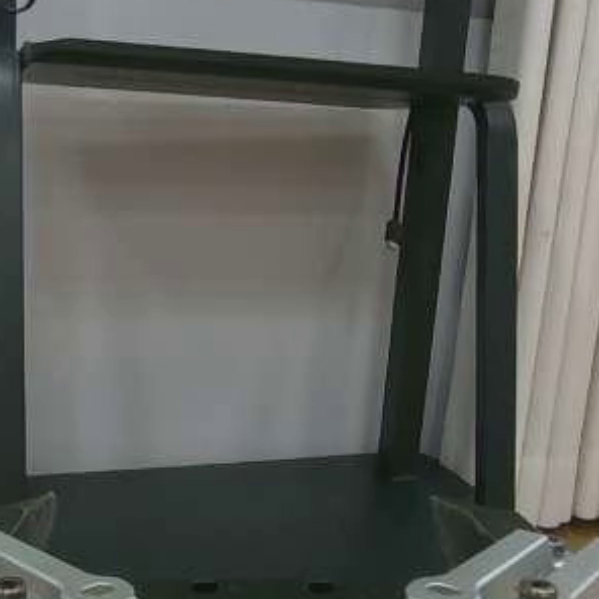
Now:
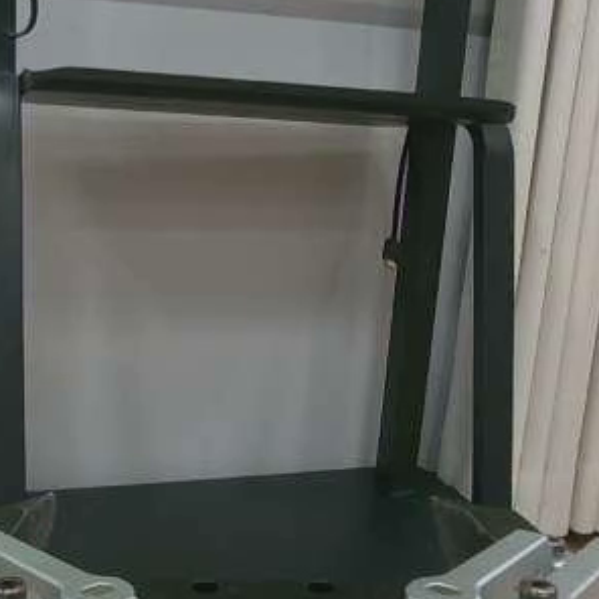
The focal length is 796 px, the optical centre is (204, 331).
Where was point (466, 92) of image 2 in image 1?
[468, 68]
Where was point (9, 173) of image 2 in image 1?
[9, 148]
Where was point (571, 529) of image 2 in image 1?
[574, 514]
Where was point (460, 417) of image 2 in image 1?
[462, 403]
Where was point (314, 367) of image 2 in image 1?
[315, 352]
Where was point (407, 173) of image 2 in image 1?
[409, 154]
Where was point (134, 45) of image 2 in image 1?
[135, 26]
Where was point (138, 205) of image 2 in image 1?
[139, 188]
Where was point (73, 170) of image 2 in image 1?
[74, 153]
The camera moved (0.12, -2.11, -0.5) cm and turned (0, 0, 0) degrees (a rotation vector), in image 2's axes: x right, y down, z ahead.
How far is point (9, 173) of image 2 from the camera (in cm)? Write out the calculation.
Same point in image 1: (9, 148)
Lens distortion: small
Without the rotation = (9, 148) rotated by (0, 0, 0) degrees = (9, 148)
Disparity in y = 148 - 173 = -25 px
Pixels from centre = 148 - 331 = -183 px
Depth = (focal length * move down - pixels from centre * move ahead) / disparity = (796 * (-2.11) - (-183) * (-0.5)) / (-25) = (-1679.56 - 91.5) / (-25) = -1771.06 / (-25) = 70.8 cm
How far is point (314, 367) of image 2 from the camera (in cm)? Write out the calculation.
Same point in image 1: (315, 352)
Lens distortion: small
Without the rotation = (315, 352) rotated by (0, 0, 0) degrees = (315, 352)
Disparity in y = 352 - 367 = -15 px
Pixels from centre = 352 - 331 = 21 px
Depth = (focal length * move down - pixels from centre * move ahead) / disparity = (796 * (-2.11) - 21 * (-0.5)) / (-15) = (-1679.56 - (-10.5)) / (-15) = -1669.06 / (-15) = 111.3 cm
